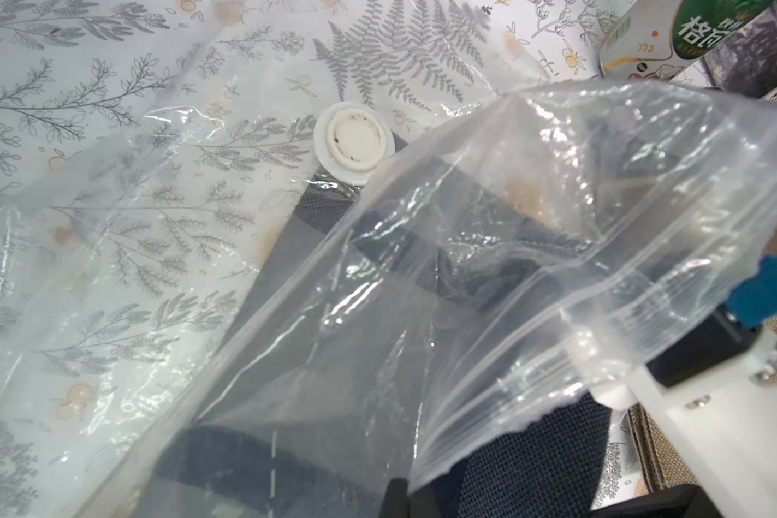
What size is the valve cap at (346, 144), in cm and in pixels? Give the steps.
True size ~ 6.0 cm
Edge pixels: (324, 169), (376, 112)
Apparent size = sqrt((376 - 324)**2 + (169 - 112)**2) = 77 px
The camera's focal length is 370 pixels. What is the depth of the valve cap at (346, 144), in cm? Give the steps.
Distance = focal length * true size / apparent size = 370 * 6.0 / 77 = 28.8 cm
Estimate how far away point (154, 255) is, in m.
0.23
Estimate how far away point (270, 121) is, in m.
0.26
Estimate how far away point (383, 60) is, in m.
0.29
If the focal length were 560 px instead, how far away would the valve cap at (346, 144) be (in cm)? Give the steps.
Distance = focal length * true size / apparent size = 560 * 6.0 / 77 = 43.6 cm
